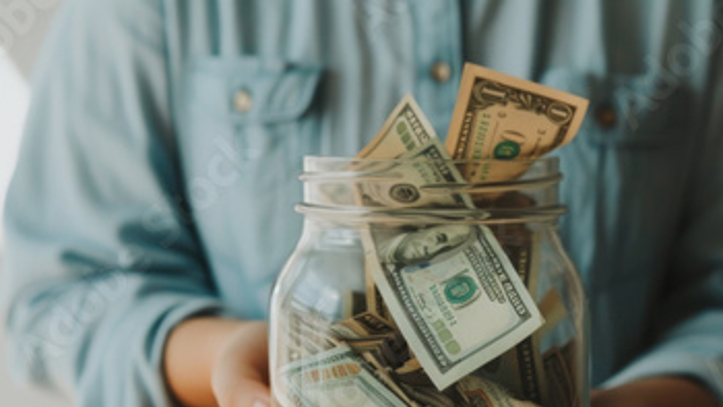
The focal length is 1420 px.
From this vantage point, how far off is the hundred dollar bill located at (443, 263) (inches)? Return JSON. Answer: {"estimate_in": 21.3}
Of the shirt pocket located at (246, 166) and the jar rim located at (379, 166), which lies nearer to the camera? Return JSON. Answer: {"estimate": "jar rim"}
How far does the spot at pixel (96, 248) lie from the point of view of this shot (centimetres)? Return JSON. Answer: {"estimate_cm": 75.2}
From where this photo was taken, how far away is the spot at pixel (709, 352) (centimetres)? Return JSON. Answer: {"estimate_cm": 72.0}
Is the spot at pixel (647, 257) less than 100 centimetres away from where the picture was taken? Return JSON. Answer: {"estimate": true}
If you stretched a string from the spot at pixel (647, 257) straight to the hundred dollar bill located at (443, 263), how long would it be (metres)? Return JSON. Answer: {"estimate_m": 0.258}
